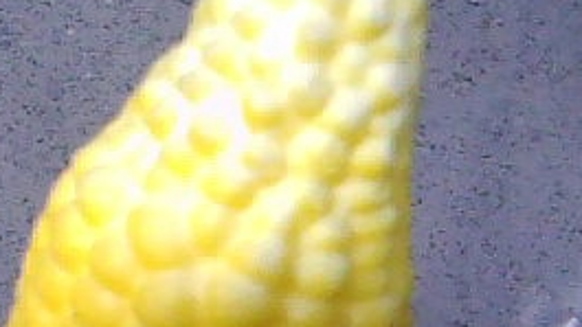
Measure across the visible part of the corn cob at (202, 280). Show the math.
True size: about 3.6 cm
Endpoints: (31, 244), (409, 324)
Size in the image = sqrt((409 - 31)^2 + (324 - 244)^2) = 386 px
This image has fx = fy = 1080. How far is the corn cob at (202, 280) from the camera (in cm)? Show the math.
Depth = focal length * true size / size in the image = 1080 * 3.6 / 386 = 10.1 cm
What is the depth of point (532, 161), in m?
0.484
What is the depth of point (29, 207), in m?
0.474
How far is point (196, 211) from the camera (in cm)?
9.3
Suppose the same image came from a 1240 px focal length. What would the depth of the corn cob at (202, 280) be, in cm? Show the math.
Depth = focal length * true size / size in the image = 1240 * 3.6 / 386 = 11.6 cm
